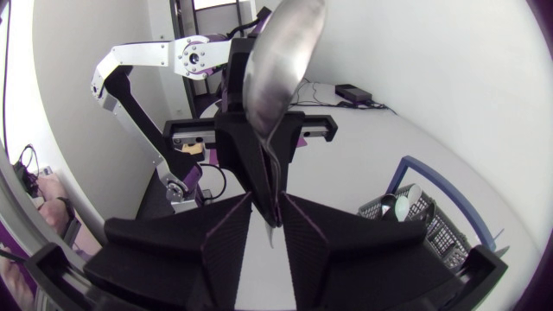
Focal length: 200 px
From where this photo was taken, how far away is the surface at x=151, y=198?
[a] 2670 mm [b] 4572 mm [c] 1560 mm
[c] 1560 mm
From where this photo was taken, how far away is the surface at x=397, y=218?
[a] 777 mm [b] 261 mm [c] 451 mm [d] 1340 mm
[b] 261 mm
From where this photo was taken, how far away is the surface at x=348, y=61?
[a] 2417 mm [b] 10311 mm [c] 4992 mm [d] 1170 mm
[d] 1170 mm
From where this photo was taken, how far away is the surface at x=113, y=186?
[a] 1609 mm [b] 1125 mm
[b] 1125 mm
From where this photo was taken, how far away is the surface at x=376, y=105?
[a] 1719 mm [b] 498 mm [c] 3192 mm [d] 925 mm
[d] 925 mm
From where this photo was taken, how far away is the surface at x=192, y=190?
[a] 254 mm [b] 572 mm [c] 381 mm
[c] 381 mm
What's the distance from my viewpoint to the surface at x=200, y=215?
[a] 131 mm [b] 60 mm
[b] 60 mm
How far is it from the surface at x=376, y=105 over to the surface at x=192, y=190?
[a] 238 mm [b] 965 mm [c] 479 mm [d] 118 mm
[b] 965 mm
